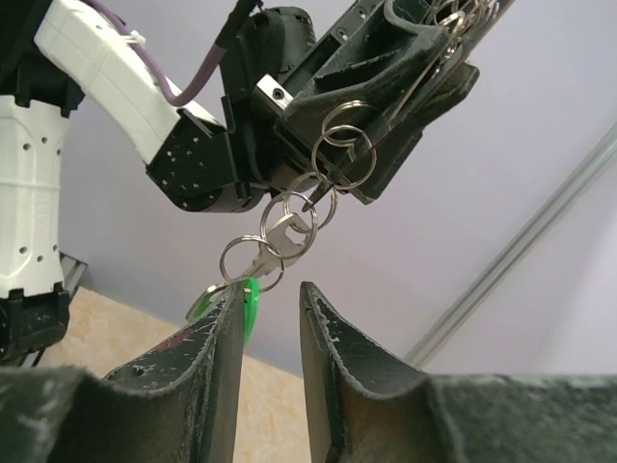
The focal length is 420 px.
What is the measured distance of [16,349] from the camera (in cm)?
39.2

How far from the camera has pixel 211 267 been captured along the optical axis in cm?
79.0

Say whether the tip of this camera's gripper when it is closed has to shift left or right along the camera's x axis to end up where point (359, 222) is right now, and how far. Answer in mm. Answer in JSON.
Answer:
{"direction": "right", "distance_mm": 109}

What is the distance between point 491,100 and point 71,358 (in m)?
0.803

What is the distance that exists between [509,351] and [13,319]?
32.14 inches

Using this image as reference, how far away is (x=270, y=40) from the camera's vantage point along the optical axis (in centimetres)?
27.7

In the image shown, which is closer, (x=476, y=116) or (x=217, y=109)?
(x=217, y=109)

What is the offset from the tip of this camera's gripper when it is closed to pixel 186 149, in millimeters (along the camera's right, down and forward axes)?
(-75, -81, 148)

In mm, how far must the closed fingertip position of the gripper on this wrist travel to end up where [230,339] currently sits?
42

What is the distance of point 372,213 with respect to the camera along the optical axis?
81.1 cm

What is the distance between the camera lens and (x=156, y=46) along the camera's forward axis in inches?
24.38

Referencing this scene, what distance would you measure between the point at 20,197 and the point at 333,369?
16.55 inches

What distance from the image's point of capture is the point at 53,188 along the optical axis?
16.14 inches

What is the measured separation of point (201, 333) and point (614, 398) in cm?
8.0

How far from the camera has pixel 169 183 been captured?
304 millimetres

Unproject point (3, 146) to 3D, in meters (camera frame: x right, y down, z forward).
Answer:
(-0.292, -0.082, 0.378)

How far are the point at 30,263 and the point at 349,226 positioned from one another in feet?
1.797

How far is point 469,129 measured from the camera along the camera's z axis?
2.551 feet

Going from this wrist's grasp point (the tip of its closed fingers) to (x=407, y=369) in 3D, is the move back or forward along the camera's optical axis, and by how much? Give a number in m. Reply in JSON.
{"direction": "back", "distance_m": 0.070}

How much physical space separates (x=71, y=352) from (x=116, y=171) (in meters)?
0.296

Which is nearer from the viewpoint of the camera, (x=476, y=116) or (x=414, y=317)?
(x=476, y=116)

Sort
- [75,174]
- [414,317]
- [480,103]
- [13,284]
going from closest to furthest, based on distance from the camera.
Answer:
[13,284]
[75,174]
[480,103]
[414,317]

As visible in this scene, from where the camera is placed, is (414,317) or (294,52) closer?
(294,52)

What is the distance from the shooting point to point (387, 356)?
88mm

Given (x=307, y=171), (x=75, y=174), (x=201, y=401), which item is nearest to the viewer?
(x=201, y=401)

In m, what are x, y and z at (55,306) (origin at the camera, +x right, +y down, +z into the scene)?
(-0.271, 0.080, 0.428)

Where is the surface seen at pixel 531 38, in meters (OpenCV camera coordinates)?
(0.380, -0.330, 0.731)
